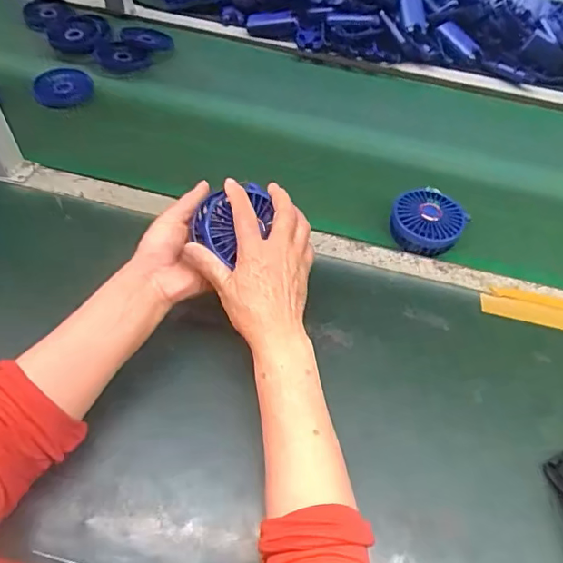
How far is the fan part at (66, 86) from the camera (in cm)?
79.9
